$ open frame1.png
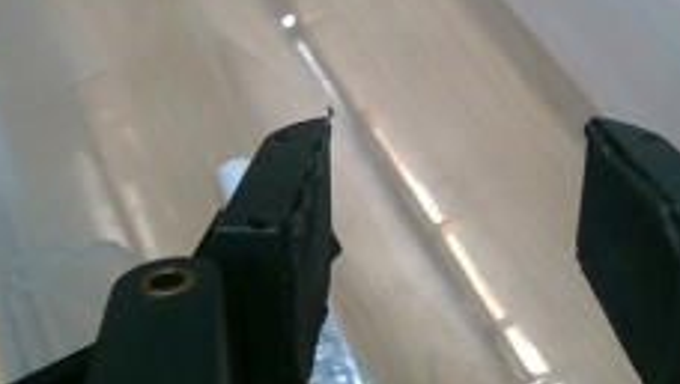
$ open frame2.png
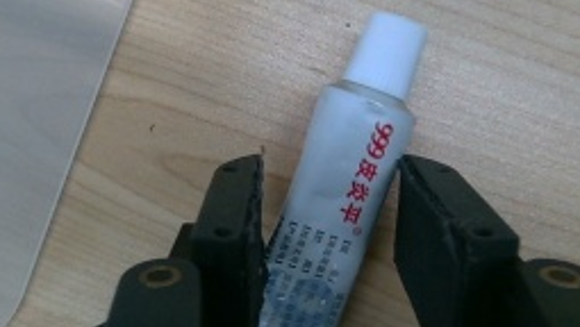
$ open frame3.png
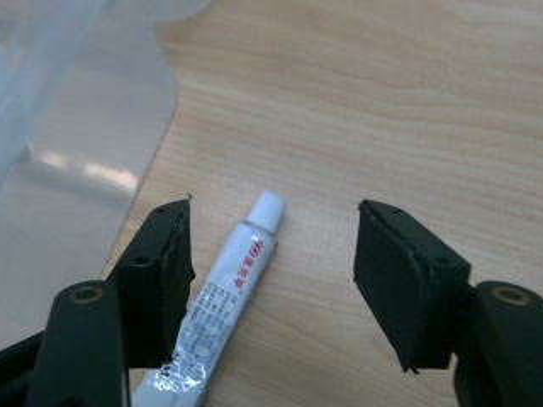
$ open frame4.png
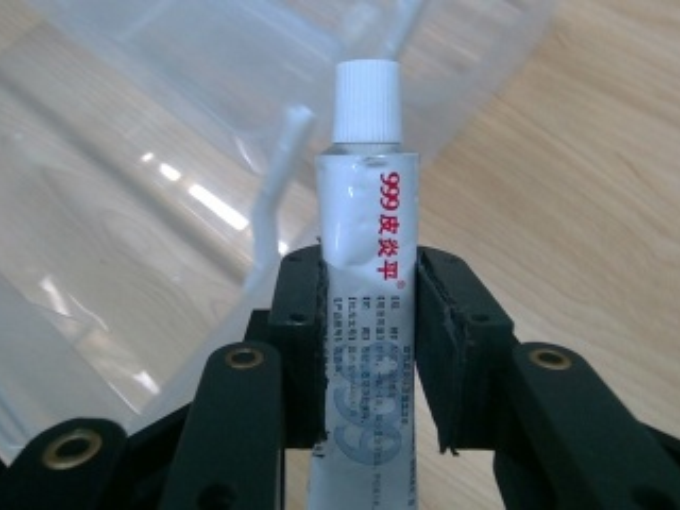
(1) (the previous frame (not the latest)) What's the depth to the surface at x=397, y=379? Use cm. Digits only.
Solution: 16.1
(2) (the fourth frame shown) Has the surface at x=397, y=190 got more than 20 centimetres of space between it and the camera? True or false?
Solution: False.
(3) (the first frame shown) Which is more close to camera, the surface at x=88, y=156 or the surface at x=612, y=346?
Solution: surface at x=612, y=346
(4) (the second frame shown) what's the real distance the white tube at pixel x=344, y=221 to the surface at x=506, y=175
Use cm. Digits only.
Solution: 5.2
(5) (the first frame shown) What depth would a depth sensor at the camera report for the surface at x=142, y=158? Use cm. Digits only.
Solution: 25.5
